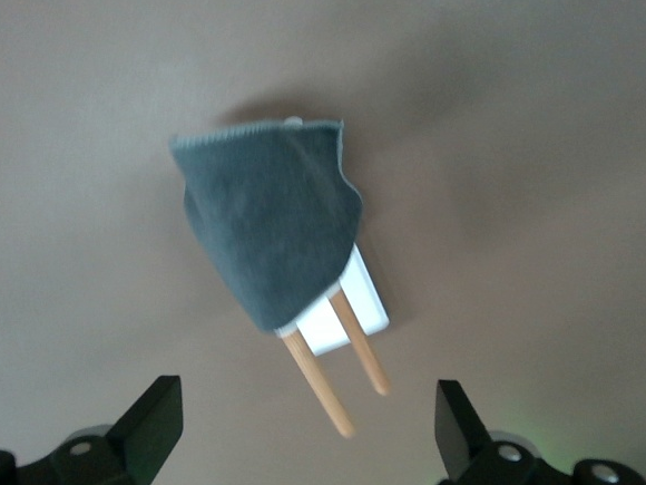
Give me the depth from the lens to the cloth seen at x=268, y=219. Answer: roughly 29.2cm
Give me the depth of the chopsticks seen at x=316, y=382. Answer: roughly 34.3cm
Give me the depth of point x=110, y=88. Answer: roughly 36.6cm
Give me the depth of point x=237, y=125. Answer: roughly 38.4cm
